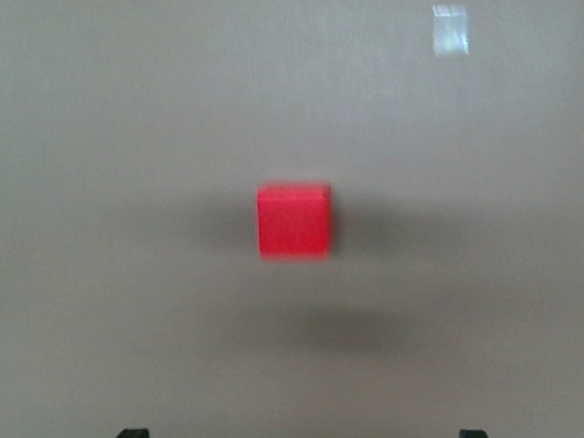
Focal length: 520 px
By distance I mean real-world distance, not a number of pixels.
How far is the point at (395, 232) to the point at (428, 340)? 9.4 centimeters
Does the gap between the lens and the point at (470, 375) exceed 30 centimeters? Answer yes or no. Yes
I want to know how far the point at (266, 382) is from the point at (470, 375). 17.0 centimeters
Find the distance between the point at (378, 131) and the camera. 39.1 centimeters
